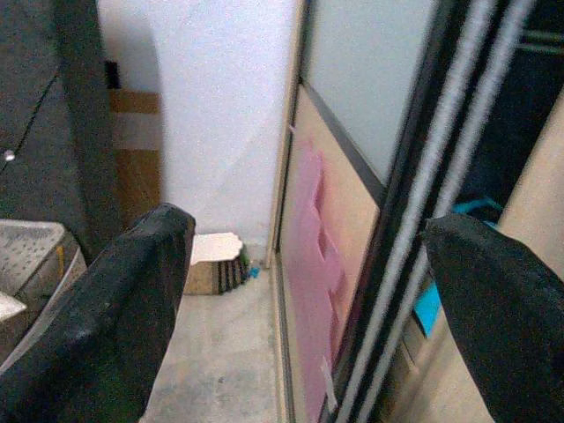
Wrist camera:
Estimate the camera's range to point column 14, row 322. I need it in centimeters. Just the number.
57.7
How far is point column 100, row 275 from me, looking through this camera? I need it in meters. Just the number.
0.064
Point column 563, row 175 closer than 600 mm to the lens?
Yes.
